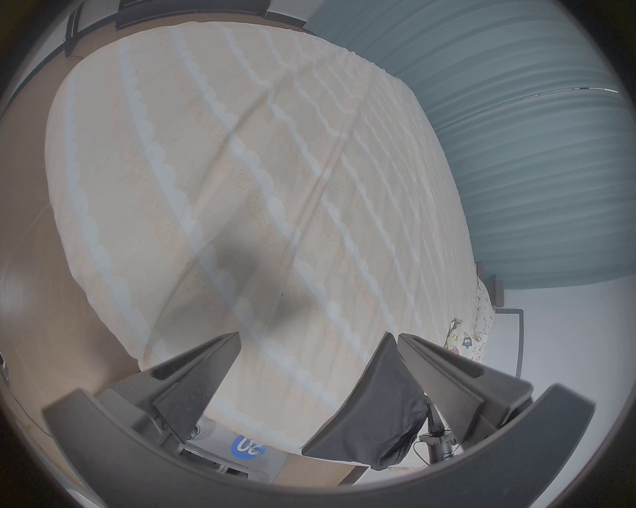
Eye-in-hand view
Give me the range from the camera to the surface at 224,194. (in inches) 5.1 inches
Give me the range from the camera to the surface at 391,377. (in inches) 8.7 inches
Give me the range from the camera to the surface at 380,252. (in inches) 10.0 inches
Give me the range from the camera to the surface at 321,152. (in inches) 7.8 inches
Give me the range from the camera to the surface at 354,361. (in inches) 8.1 inches
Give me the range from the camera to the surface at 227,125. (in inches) 5.1 inches
